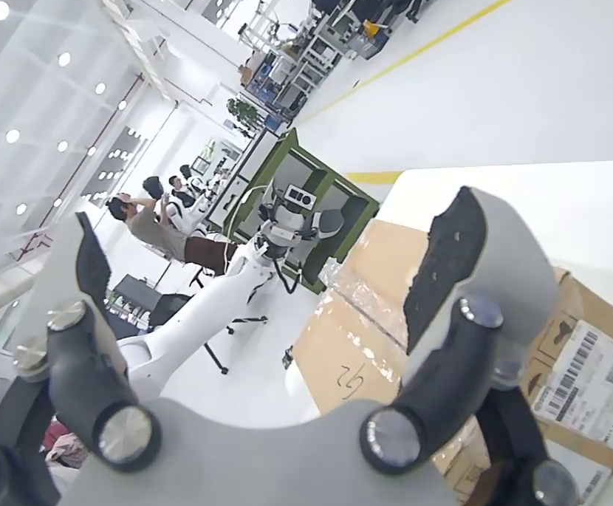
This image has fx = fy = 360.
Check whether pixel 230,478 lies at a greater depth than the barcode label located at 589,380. no
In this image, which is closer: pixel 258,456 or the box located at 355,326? pixel 258,456
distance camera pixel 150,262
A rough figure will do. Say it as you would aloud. five hundred forty-eight centimetres
